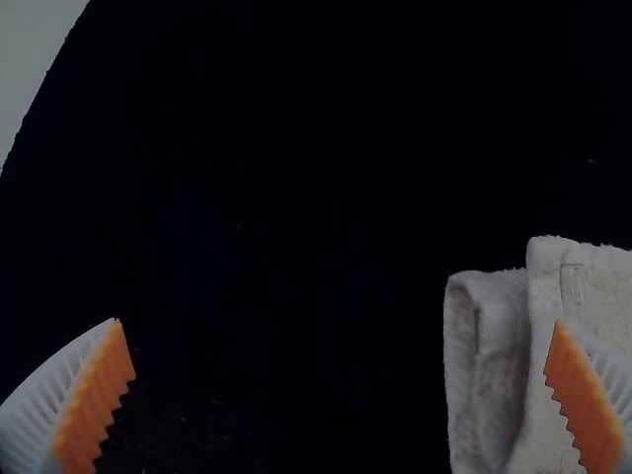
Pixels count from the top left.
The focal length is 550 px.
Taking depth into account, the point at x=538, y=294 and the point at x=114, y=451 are 17.0 centimetres apart.
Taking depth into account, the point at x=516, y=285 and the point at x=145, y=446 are 15.3 centimetres apart.
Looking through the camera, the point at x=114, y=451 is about 18.4 centimetres away.
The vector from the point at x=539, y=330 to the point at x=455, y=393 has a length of 3.8 centimetres.
